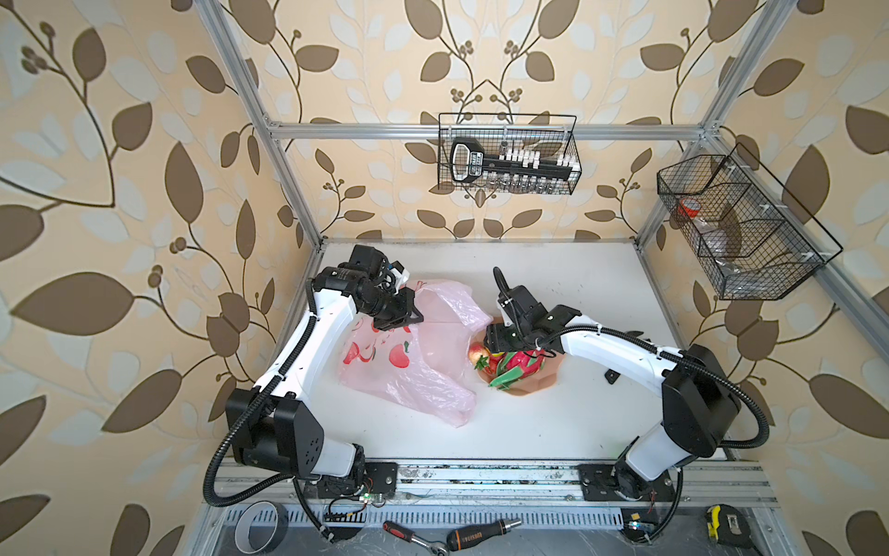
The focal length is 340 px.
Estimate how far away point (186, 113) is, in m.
0.69
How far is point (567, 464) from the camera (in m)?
0.78
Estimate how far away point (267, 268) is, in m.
0.98
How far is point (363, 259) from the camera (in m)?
0.64
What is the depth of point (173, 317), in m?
0.66
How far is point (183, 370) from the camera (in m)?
0.68
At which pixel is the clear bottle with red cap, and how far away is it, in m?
(719, 241), 0.802 m
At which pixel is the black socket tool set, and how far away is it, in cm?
(510, 168), 85.7 cm
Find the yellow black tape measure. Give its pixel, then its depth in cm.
(726, 523), 68.1 cm
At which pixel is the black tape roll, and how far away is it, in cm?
(243, 522), 67.7 cm
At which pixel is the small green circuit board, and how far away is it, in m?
(634, 520), 0.720 m
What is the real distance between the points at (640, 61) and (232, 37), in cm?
95.5
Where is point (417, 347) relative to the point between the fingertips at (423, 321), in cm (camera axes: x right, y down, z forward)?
-0.7, 5.0, -4.9
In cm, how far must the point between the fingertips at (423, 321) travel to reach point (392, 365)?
11.9
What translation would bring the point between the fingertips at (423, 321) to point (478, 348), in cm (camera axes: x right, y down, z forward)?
13.1, 7.6, 6.4
